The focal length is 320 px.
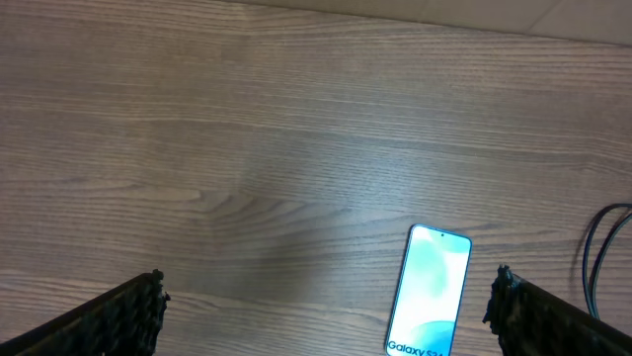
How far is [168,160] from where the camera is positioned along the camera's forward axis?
0.401 m

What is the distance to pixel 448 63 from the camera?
42.0 cm

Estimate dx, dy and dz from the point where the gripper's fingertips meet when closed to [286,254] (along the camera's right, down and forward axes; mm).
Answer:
(-36, 58, 295)

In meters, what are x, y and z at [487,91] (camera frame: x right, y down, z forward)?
(0.222, -0.114, 0.417)

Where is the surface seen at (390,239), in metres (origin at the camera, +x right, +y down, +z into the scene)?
(0.090, 0.075, 0.394)

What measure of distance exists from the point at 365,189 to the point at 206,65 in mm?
260

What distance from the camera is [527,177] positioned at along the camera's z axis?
1.328ft

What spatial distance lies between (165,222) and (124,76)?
7.75 inches

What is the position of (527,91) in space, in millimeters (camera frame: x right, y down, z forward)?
(277, -114, 417)

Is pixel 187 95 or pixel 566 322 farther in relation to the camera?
pixel 187 95

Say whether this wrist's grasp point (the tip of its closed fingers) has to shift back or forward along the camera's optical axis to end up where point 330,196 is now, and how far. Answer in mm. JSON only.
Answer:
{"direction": "forward", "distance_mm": 303}

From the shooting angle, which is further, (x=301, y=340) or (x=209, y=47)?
(x=209, y=47)

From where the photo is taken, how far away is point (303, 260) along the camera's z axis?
39.0cm

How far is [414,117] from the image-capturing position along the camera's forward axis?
1.350 ft

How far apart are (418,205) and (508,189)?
4.61 inches

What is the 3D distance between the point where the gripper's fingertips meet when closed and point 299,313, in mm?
315

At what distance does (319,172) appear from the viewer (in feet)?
1.319

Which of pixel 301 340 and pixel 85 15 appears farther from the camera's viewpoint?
pixel 85 15

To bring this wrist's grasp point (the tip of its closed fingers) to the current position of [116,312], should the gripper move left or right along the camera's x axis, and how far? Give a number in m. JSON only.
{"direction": "left", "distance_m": 0.045}

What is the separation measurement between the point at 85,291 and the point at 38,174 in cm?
15.8

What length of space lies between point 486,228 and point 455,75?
0.658 ft

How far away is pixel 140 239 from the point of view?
1.279 feet

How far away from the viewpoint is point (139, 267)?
386mm

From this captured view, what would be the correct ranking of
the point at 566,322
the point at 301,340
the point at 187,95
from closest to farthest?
the point at 566,322
the point at 301,340
the point at 187,95

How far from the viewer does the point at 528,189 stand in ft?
1.322

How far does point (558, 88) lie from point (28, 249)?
701 mm

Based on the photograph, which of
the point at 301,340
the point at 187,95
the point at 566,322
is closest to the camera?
the point at 566,322
